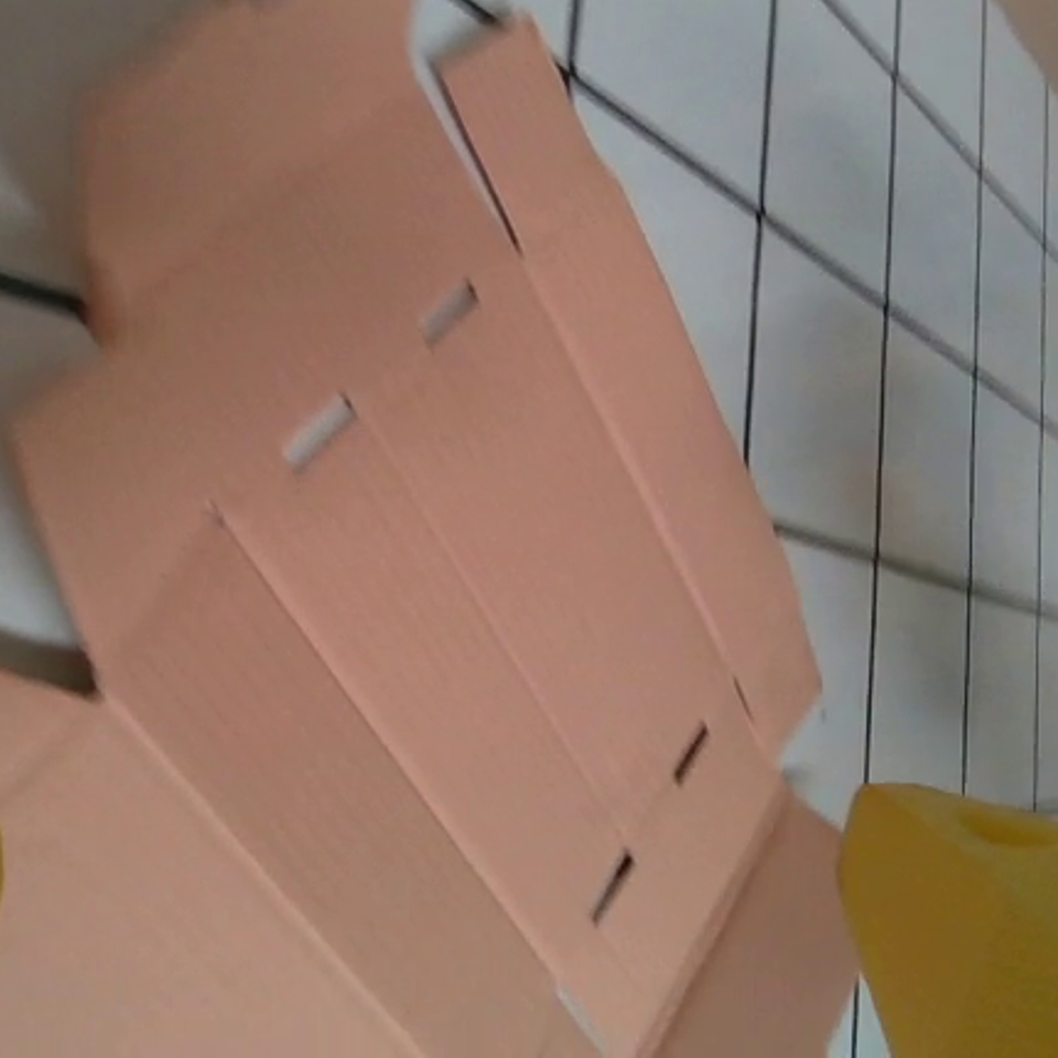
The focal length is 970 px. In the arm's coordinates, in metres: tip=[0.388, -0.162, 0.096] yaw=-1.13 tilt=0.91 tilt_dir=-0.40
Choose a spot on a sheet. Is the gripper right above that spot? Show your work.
Sheet: pixel (435, 592)
Going straight down, the gripper lands at: (51, 721)
Error right in the picture ≈ 0.085 m
Error up in the picture ≈ 0.019 m
Picture right, in the arm's axes = (cos(yaw), sin(yaw)) = (cos(-1.13), sin(-1.13)) = (0.427, -0.904)
Picture up, in the arm's axes = (-sin(yaw), cos(yaw)) = (0.904, 0.427)
Move = error right × picture right + error up × picture up = 0.085 × (0.427, -0.904) + 0.019 × (0.904, 0.427) = (0.053, -0.069) m
Goal = tip + move = (0.388, -0.162) + (0.053, -0.069) = (0.441, -0.231) m
Distance to move = √(0.053² + (-0.069)²) = 0.087 m
Lined up (within 0.02 m)? 0.087 ≥ 0.02, so no
